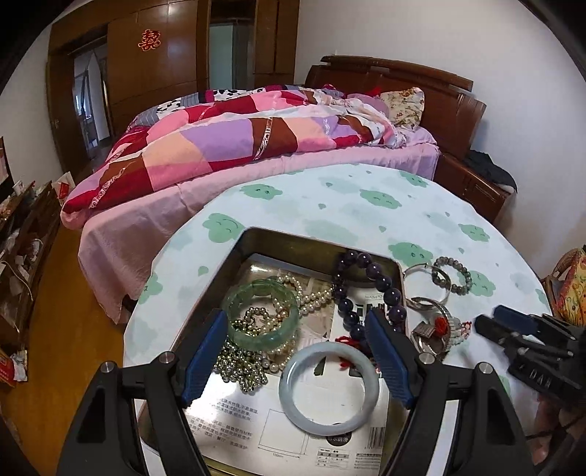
### Camera-to-spot at pixel 285,349 range?
approximately 6.3 inches

### At what distance from the camera does the spot at pixel 152,205 appear?
approximately 22.9 inches

### What distance is the spot at pixel 243,139 from the camera at?
approximately 27.8 inches

### Based on this photo, what's the distance between the spot at pixel 219,87 and the spot at pixel 398,99?
approximately 117.5 inches

### Out of the spot at pixel 382,229 and the spot at pixel 350,82, which is closer in?
the spot at pixel 382,229

### What's the z-distance of the spot at pixel 398,99 from the camera?
approximately 48.4 inches

### does the camera sit more than 70 inches from the spot at pixel 219,87
yes

